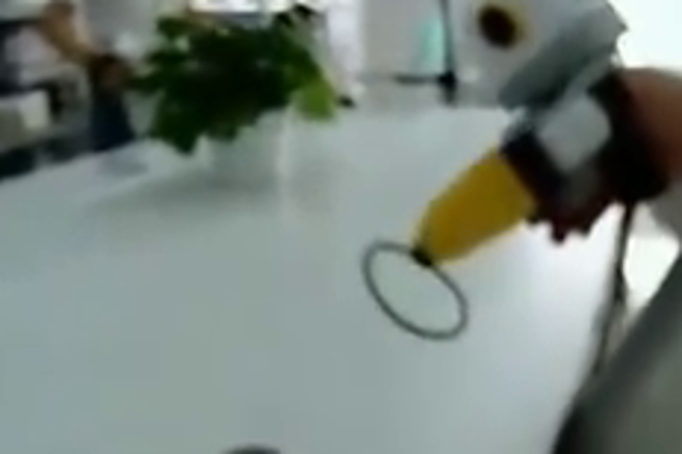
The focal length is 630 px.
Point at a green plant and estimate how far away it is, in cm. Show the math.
Pixel: (214, 81)
Edges: (144, 93), (313, 53)
Span in pixels = √((313 - 144)² + (93 - 53)²) = 174 px
True span ≈ 29.0 cm
Depth = focal length · true span / span in pixels = 630 · 29.0 / 174 = 105.0 cm
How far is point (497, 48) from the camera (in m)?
0.284
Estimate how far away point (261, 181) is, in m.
1.070
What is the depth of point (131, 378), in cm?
48.6
